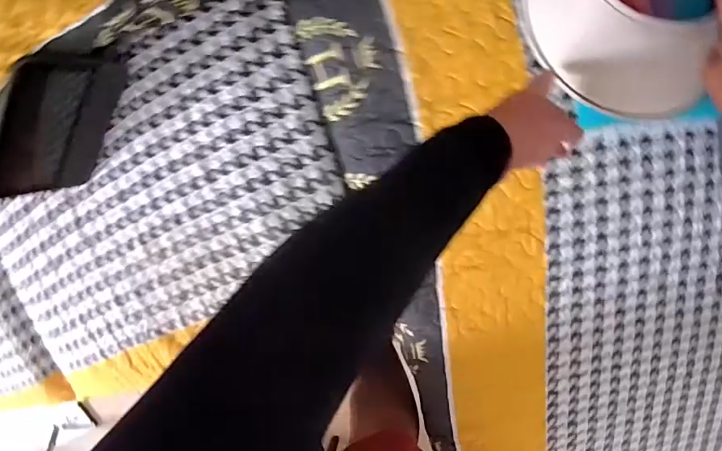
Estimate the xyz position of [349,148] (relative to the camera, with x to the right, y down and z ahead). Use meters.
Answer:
(-0.013, -0.093, 0.592)

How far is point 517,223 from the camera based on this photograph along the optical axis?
58.2 cm

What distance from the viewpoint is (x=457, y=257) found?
1.983ft

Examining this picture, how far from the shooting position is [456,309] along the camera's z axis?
0.622m

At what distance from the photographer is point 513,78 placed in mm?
542

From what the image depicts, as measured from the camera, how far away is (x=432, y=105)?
1.801 ft

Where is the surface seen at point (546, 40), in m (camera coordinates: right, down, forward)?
(0.191, -0.203, 0.475)

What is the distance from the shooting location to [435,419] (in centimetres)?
67.8

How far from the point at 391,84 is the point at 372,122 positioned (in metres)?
0.051

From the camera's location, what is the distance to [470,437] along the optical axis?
67.7 centimetres

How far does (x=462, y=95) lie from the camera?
1.785 ft

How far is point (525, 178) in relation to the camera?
563mm

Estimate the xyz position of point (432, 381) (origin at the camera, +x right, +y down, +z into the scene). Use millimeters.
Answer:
(101, 214, 660)
